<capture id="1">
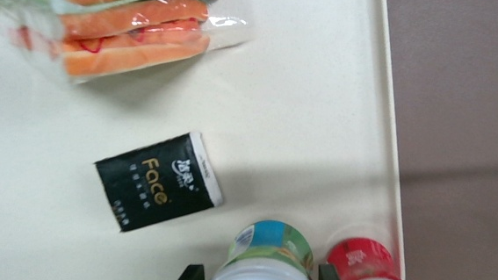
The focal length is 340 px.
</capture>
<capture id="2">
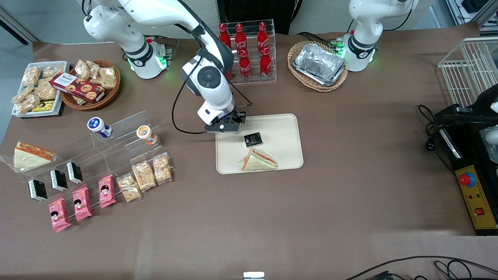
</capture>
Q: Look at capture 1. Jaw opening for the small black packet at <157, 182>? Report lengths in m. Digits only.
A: 0.073
